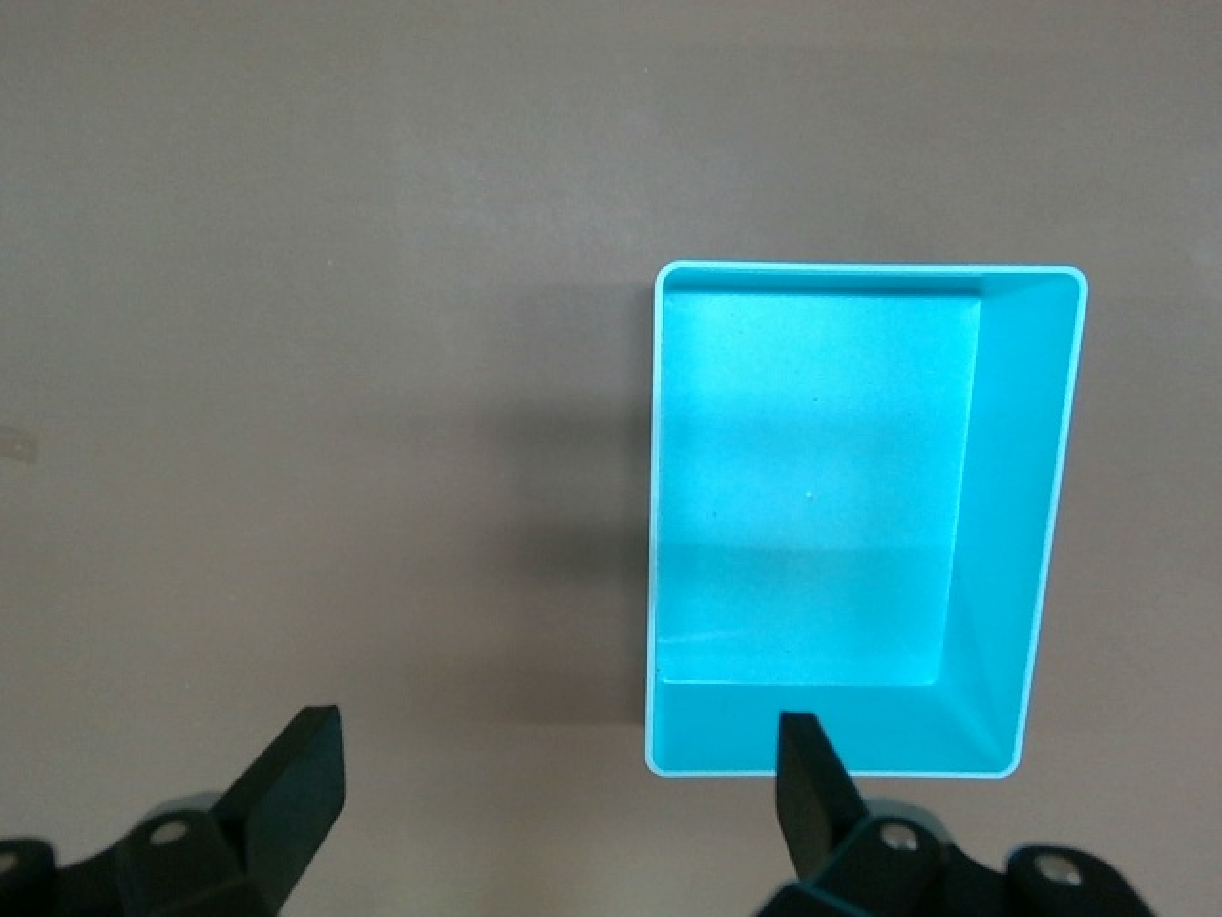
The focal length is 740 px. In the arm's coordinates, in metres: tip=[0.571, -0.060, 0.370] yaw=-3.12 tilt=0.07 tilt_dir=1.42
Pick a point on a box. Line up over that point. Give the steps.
Box: at (1012, 537)
Going straight down, the gripper lands at: (601, 451)
Gap right in the image ~ 0.260 m
Gap up in the image ~ -0.048 m
Image right, in the arm's axes = (cos(yaw), sin(yaw)) = (cos(-3.12), sin(-3.12)) = (-1.000, -0.022)
Image up, in the arm's axes = (-sin(yaw), cos(yaw)) = (0.022, -1.000)
Move = gap right * image right + gap up * image up = 0.260 * (-1.000, -0.022) + (-0.048) * (0.022, -1.000) = (-0.261, 0.042) m
Target = tip + move = (0.571, -0.060) + (-0.261, 0.042) = (0.310, -0.018) m
Length of the move = sqrt((-0.261)**2 + 0.042**2) = 0.264 m
Lined up already (within 0.02 m)? 0.264 >= 0.02, so no
